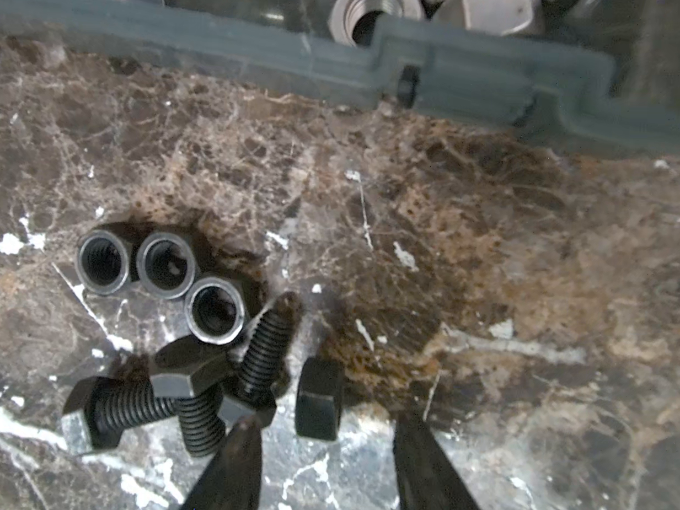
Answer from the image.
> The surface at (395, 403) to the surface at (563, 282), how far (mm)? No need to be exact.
about 62 millimetres
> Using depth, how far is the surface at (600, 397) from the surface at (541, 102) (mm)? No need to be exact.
about 92 millimetres
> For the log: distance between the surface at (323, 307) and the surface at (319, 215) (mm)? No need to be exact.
about 28 millimetres
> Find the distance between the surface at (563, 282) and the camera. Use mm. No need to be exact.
about 113 millimetres
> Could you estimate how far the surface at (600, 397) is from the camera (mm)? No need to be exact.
about 117 millimetres
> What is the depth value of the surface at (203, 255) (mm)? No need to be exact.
about 121 millimetres
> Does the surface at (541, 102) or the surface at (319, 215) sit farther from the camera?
the surface at (319, 215)
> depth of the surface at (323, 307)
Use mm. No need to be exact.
about 125 millimetres
